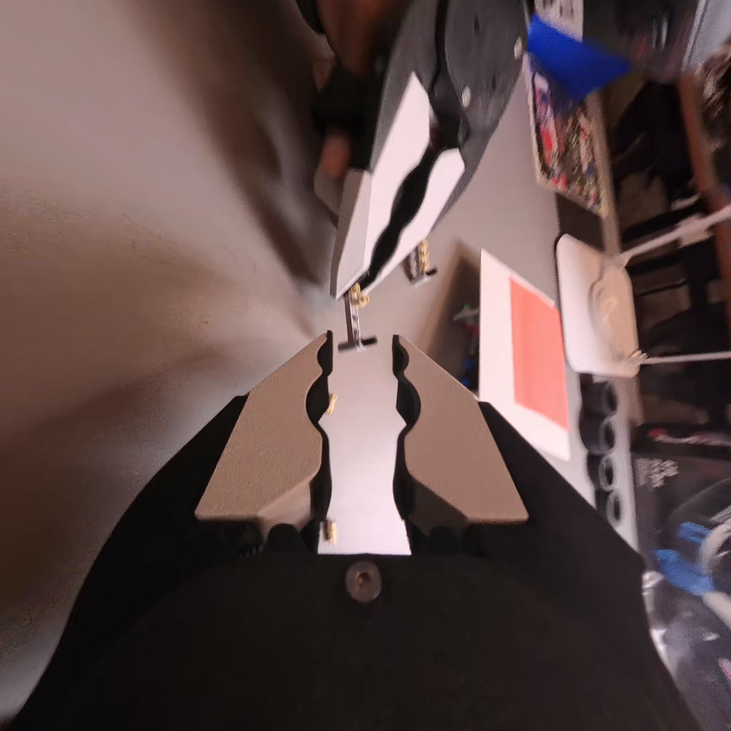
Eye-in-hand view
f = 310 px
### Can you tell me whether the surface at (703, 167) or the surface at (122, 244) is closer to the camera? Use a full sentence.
The nearer to the camera, of the surface at (703, 167) and the surface at (122, 244), is the surface at (122, 244).

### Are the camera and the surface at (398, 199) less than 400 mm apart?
yep

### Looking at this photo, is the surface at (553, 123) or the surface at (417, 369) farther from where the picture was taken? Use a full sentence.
Between the surface at (553, 123) and the surface at (417, 369), the one lying at greater depth is the surface at (553, 123).

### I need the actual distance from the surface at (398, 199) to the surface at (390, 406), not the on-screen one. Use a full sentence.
The direct distance between the surface at (398, 199) and the surface at (390, 406) works out to 130 mm.

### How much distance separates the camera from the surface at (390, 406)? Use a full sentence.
Seen from the camera, the surface at (390, 406) lies at a depth of 214 mm.

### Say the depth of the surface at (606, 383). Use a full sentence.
From the viewpoint of this photo, the surface at (606, 383) is 361 mm away.

